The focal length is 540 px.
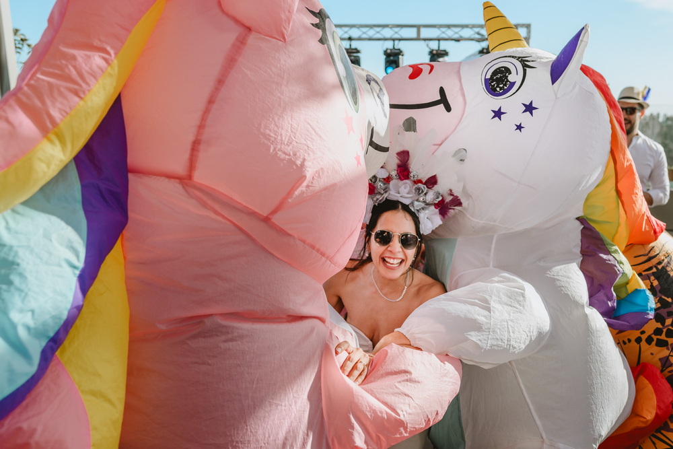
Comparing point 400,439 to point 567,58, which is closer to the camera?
point 400,439

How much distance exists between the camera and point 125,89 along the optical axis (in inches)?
40.8

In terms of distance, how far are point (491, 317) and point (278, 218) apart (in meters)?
0.80

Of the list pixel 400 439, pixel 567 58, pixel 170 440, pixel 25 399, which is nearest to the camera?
pixel 25 399

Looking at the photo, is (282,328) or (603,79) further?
(603,79)

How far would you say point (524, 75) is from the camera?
179 centimetres

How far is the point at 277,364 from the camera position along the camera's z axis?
1.05m

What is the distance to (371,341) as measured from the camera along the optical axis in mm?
1827

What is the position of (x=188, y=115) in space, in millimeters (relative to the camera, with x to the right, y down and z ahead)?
(-272, -200, 1000)

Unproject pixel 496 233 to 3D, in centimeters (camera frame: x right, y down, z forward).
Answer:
(55, 3, 188)

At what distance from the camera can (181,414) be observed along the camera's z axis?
3.22 feet

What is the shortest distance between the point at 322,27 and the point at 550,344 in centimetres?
121

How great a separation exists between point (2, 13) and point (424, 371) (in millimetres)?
1512

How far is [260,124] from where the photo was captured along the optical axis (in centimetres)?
101

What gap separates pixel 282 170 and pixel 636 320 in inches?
61.6

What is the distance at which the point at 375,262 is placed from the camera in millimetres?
1866

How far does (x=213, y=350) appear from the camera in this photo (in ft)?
3.27

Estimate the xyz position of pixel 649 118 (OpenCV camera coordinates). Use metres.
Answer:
(5.31, -1.79, 9.23)

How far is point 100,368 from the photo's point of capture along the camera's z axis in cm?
92

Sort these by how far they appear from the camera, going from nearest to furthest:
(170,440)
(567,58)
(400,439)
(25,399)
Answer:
(25,399)
(170,440)
(400,439)
(567,58)

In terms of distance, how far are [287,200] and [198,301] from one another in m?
0.25

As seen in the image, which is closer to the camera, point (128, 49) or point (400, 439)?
point (128, 49)

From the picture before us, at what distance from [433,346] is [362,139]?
1.97ft
